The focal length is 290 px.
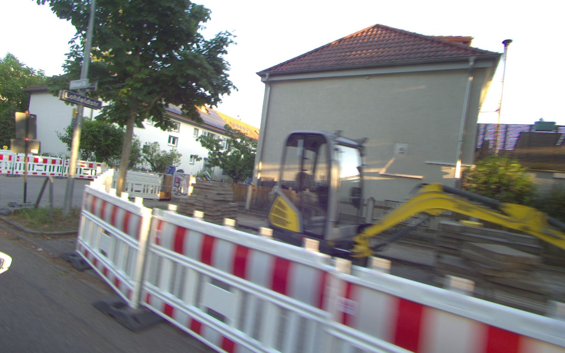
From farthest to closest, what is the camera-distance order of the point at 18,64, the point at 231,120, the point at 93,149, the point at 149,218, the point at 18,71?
the point at 231,120 > the point at 18,64 > the point at 18,71 > the point at 93,149 > the point at 149,218

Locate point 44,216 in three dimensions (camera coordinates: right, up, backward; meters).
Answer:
(-5.17, -0.68, -6.28)

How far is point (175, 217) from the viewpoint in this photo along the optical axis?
813 centimetres

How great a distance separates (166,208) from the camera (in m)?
9.52

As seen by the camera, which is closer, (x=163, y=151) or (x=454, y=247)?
(x=454, y=247)

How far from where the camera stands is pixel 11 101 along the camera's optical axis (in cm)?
2440

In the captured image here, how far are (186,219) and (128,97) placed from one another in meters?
3.41

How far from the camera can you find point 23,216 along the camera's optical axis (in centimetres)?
629

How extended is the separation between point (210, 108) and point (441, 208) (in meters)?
7.02

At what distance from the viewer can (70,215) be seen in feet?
21.5

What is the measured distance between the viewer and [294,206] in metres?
4.80

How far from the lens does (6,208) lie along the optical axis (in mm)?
7281

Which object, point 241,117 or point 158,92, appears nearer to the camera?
point 158,92

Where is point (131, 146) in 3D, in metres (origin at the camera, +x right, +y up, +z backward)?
(-4.01, 0.97, -7.67)

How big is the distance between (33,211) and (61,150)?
61.7ft

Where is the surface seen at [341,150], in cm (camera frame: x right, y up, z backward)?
(89, 50, -446)

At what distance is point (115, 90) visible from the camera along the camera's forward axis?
789cm

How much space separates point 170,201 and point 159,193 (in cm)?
76

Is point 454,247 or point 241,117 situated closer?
point 454,247

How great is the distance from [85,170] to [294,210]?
17631mm

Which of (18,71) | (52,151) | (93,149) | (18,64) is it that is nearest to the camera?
(93,149)

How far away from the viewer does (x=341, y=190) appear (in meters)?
4.26

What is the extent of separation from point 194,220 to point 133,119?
3034 millimetres
